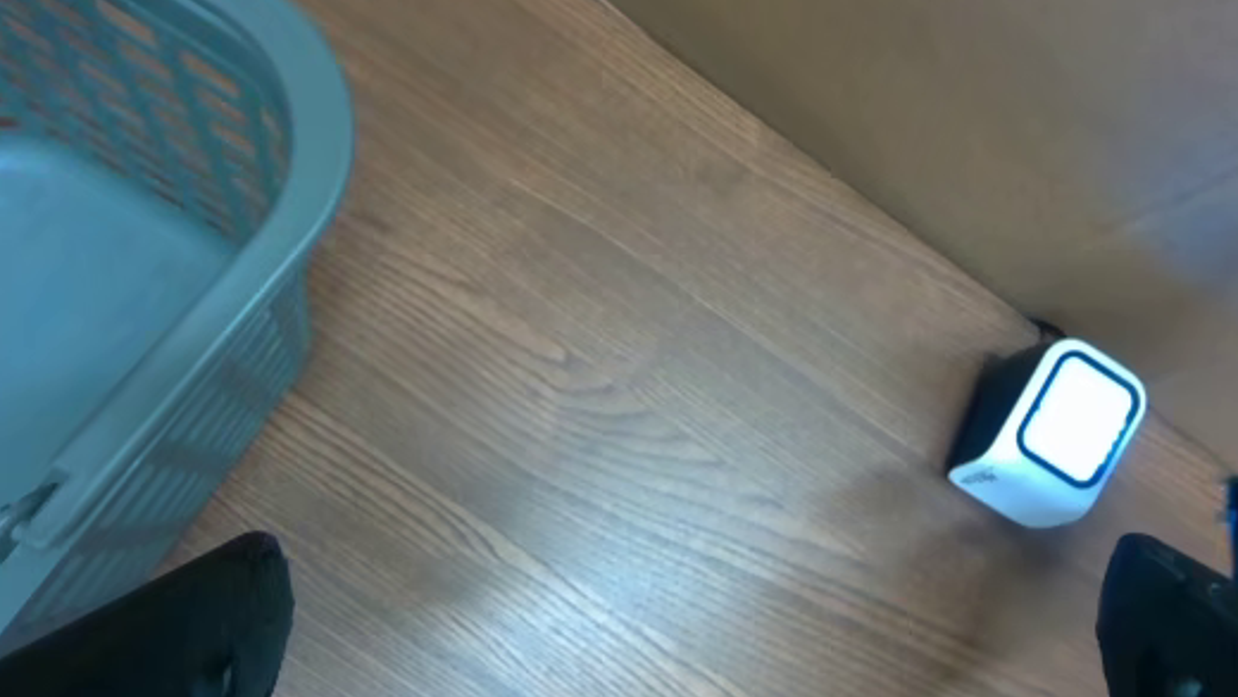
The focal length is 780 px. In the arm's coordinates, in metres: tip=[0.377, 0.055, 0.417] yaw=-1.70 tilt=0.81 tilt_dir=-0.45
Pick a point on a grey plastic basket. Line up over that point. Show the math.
Grey plastic basket: at (115, 53)
Where the gripper would land: (464, 550)
Offset right in the picture ~ -0.168 m
Offset up in the picture ~ 0.194 m
Picture right, in the arm's axes = (cos(yaw), sin(yaw)) = (cos(-1.70), sin(-1.70)) = (-0.129, -0.992)
Picture up, in the arm's axes = (-sin(yaw), cos(yaw)) = (0.992, -0.129)
Move = offset right * picture right + offset up * picture up = -0.168 * (-0.129, -0.992) + 0.194 * (0.992, -0.129) = (0.214, 0.142) m
Target = tip + move = (0.377, 0.055) + (0.214, 0.142) = (0.591, 0.197) m
Length of the move = sqrt(0.214**2 + 0.142**2) = 0.257 m
Lined up to begin with (within 0.02 m)? 0.257 >= 0.02, so no
